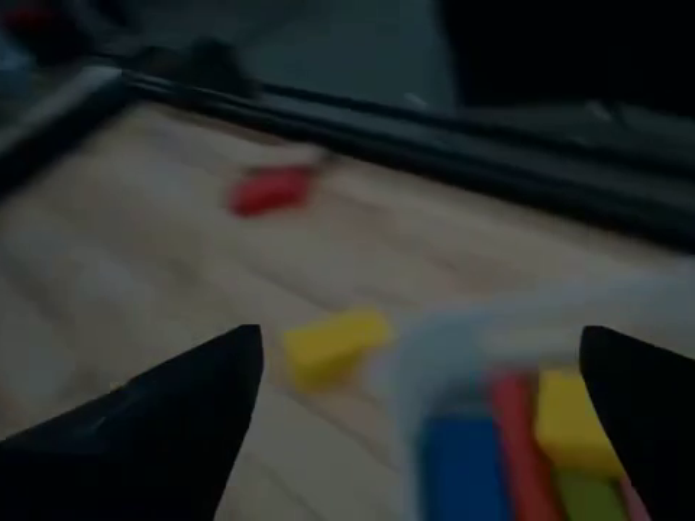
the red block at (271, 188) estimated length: 6.8 cm
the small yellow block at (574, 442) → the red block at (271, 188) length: 29.0 cm
